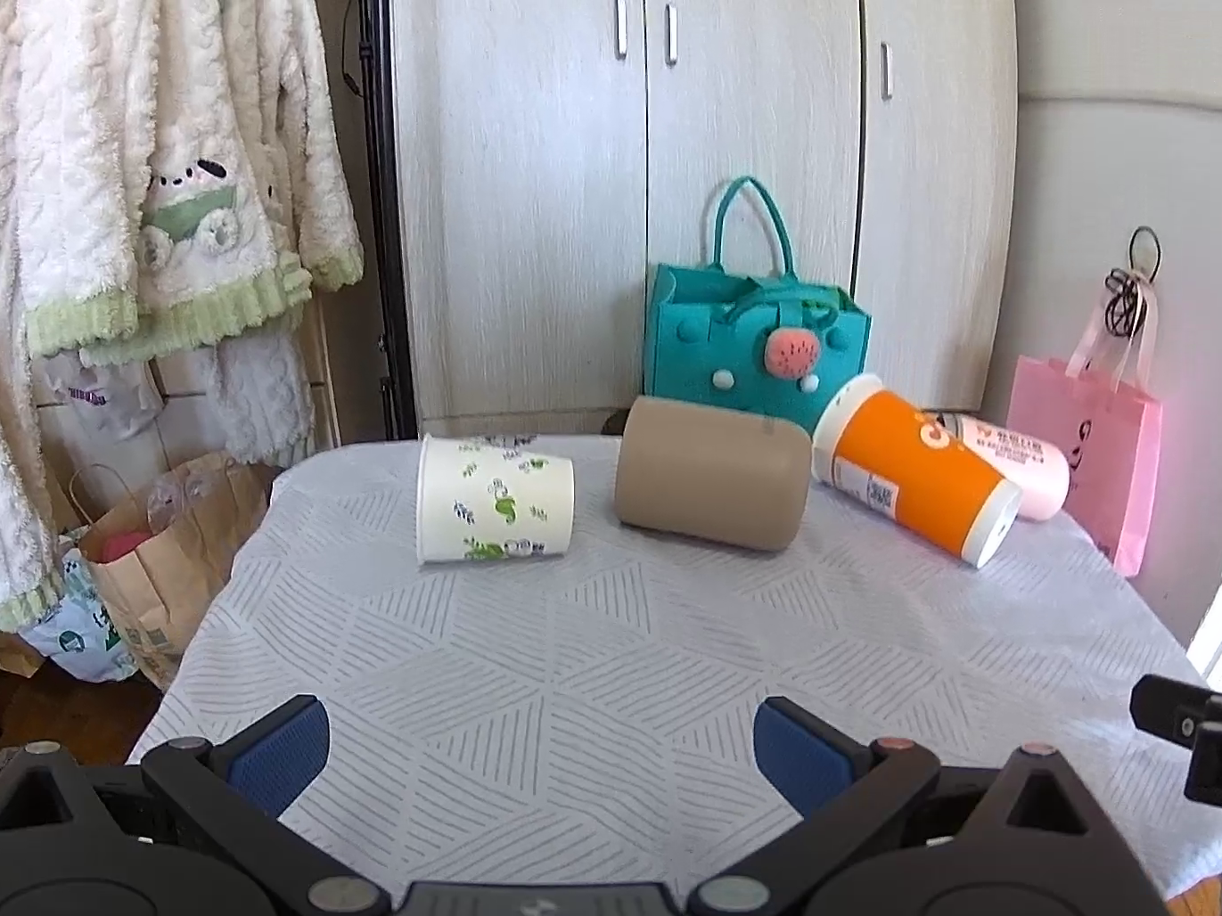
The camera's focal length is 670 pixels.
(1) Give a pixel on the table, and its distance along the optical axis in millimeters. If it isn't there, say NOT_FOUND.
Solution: (x=615, y=673), 298 mm
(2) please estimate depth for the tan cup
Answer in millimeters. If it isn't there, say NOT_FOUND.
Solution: 352
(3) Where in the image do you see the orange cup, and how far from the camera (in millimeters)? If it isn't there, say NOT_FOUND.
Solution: (x=914, y=478), 368 mm
